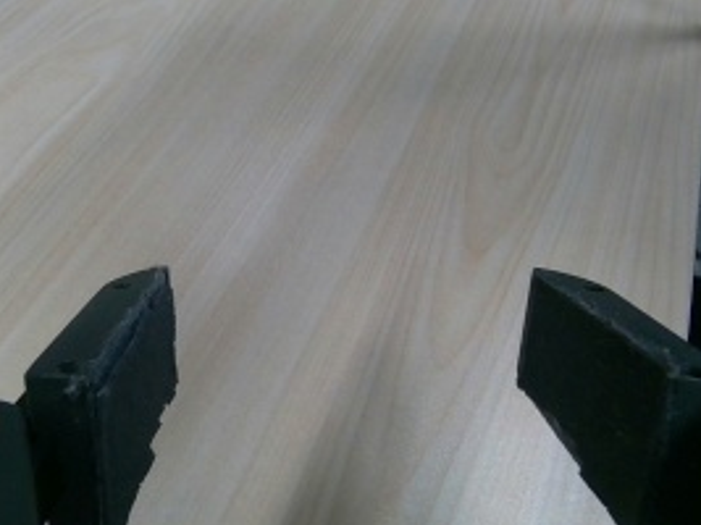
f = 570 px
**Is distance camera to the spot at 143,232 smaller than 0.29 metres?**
Yes

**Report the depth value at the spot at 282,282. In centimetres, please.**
18.2 centimetres

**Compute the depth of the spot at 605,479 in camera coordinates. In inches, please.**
3.3 inches

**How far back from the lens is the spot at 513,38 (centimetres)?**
26.2 centimetres

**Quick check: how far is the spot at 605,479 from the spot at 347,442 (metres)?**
0.084 metres

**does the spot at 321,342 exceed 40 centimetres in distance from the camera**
No

